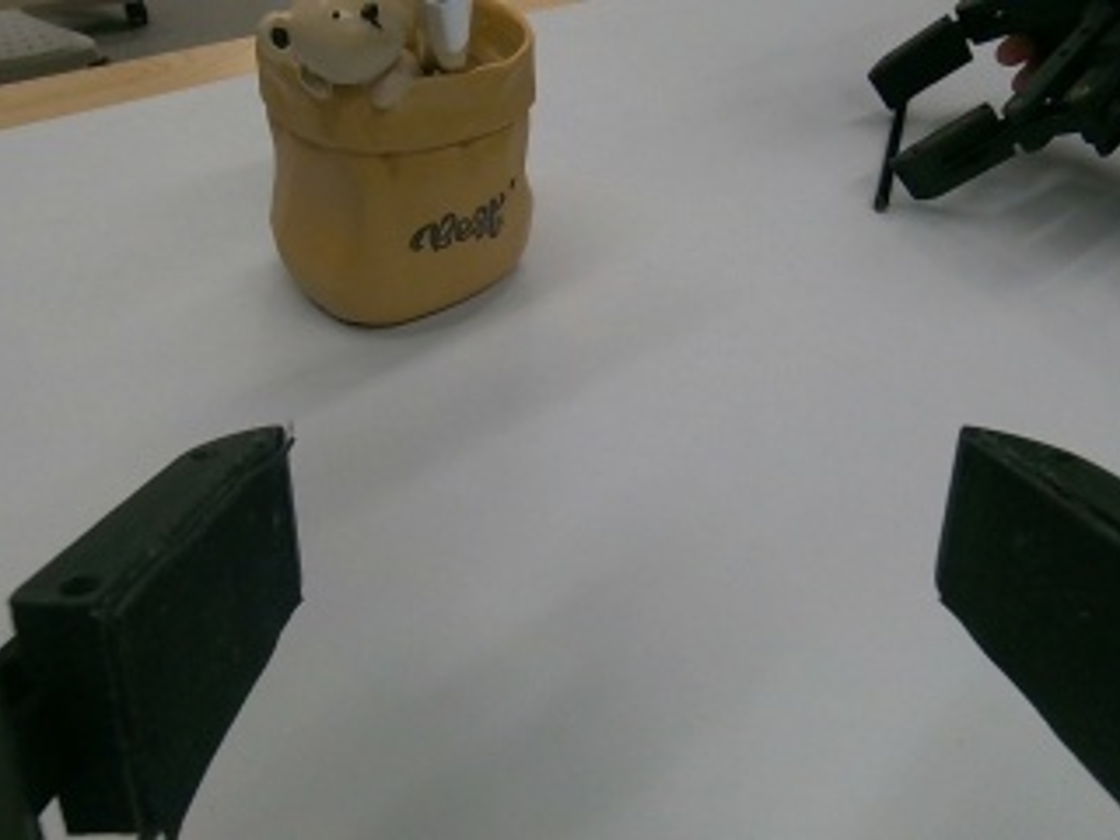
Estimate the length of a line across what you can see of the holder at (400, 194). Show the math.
Real size: about 7.4 cm
Edge pixels: (274, 162), (526, 162)
Apparent size = 526 - 274 = 252 px
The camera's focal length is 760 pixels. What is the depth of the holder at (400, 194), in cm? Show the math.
Depth = focal length * real size / apparent size = 760 * 7.4 / 252 = 22.3 cm
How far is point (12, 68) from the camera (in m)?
1.470
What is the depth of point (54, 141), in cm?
31.1
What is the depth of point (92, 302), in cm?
24.5
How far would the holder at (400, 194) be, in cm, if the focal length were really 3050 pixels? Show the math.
Depth = focal length * real size / apparent size = 3050 * 7.4 / 252 = 89.6 cm
